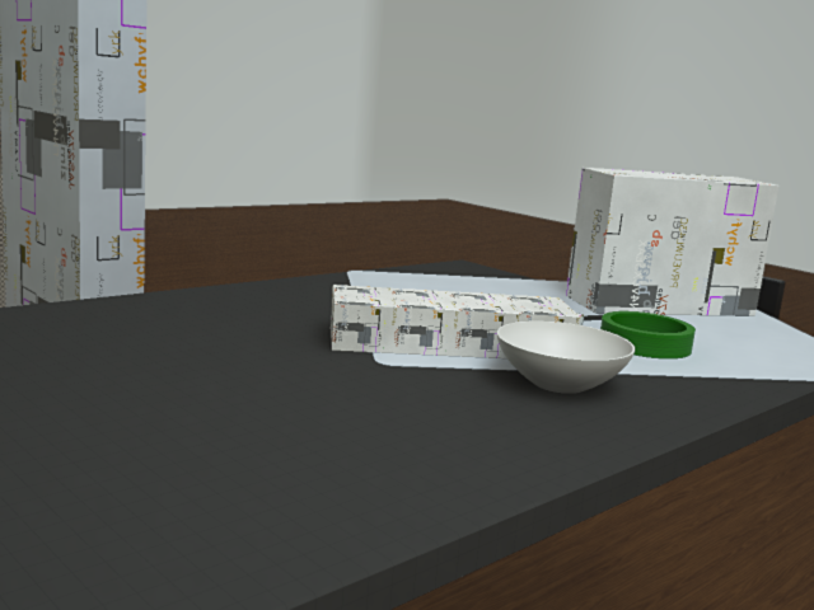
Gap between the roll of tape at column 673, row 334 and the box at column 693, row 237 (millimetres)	78 millimeters
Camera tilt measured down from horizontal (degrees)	14°
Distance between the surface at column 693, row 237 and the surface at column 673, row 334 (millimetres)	214 millimeters
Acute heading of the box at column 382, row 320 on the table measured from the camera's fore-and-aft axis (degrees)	83°
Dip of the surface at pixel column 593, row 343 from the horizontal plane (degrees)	58°
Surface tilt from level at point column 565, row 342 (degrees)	53°
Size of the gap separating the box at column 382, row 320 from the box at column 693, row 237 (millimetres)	146 millimeters
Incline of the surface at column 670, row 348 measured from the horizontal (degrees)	90°
